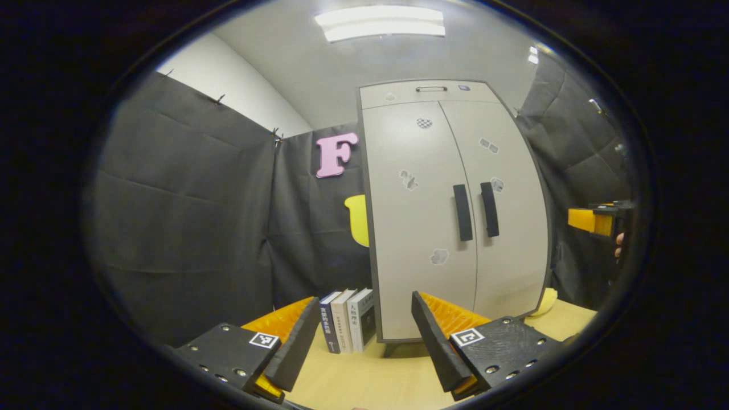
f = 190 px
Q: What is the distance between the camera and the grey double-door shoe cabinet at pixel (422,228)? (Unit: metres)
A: Approx. 0.441 m.
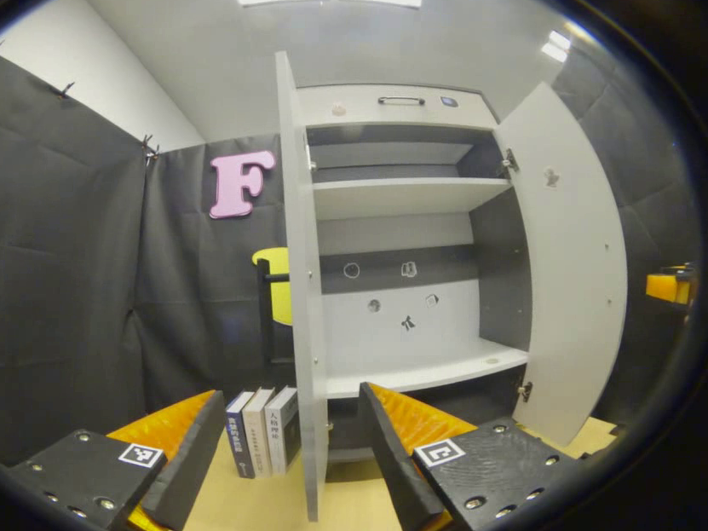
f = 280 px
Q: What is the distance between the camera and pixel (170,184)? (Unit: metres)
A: Approx. 0.867 m.
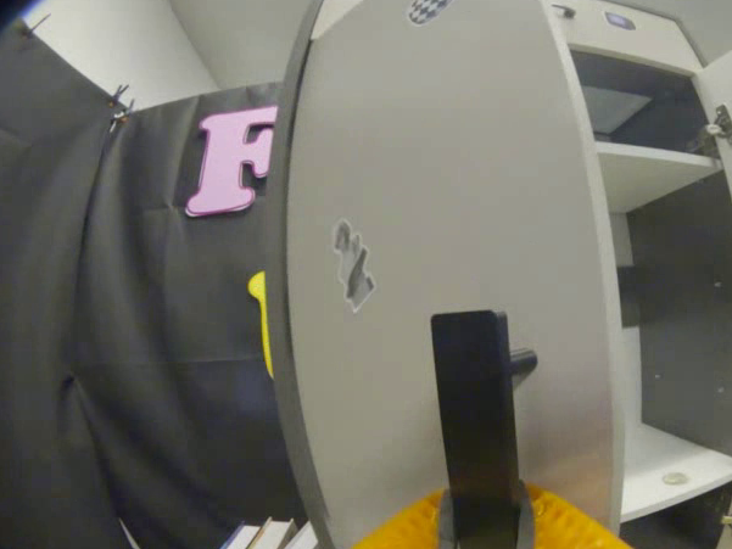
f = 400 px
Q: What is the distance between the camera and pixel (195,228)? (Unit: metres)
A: Approx. 0.783 m.
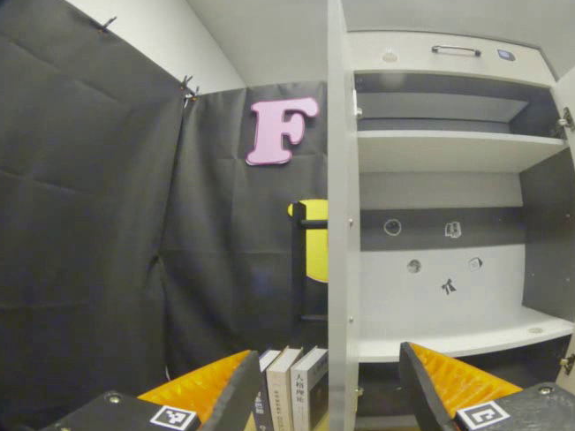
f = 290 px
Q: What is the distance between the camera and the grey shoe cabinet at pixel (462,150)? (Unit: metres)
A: Approx. 0.567 m.
